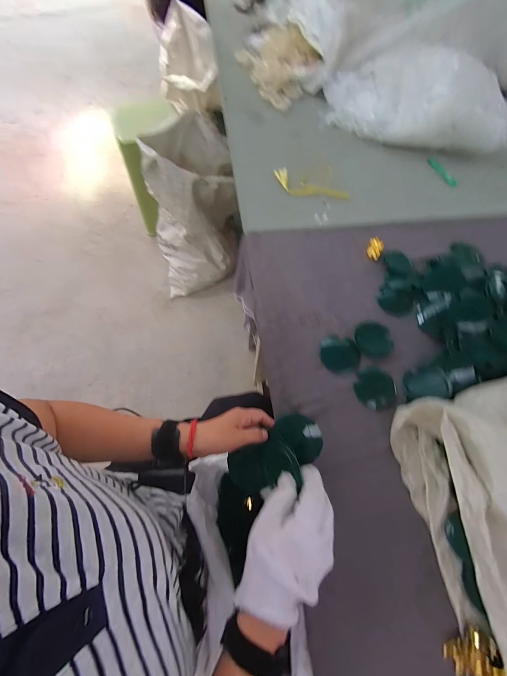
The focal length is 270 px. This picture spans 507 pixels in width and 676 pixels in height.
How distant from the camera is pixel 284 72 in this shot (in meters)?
0.90

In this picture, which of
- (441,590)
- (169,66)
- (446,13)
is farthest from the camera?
(169,66)

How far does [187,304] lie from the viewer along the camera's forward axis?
49.94 inches

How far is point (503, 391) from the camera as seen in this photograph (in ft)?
1.42

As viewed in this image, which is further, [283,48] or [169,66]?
[169,66]

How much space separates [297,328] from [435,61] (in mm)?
803

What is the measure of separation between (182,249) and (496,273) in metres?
1.01

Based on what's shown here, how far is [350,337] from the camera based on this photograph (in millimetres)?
523

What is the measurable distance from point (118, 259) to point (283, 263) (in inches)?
48.13

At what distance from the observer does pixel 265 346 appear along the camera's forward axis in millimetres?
506

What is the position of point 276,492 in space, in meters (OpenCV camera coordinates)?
(0.027, 0.181, 0.317)

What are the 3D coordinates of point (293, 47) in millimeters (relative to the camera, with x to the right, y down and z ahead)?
(132, -965, 900)

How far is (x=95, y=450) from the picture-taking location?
1.192ft

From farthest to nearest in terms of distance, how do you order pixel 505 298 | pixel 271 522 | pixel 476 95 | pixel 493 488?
1. pixel 476 95
2. pixel 505 298
3. pixel 493 488
4. pixel 271 522

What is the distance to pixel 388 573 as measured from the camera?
1.405 ft

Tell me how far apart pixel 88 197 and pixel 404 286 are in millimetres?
1786

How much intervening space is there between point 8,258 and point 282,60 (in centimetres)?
162.6

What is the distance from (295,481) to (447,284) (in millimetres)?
496

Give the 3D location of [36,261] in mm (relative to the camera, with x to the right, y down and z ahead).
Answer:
(-1194, -419, 1489)

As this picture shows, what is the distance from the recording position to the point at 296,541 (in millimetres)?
279

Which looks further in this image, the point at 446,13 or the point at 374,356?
the point at 446,13

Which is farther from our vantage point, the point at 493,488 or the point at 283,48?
the point at 283,48

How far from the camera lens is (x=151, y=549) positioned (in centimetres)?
24.8
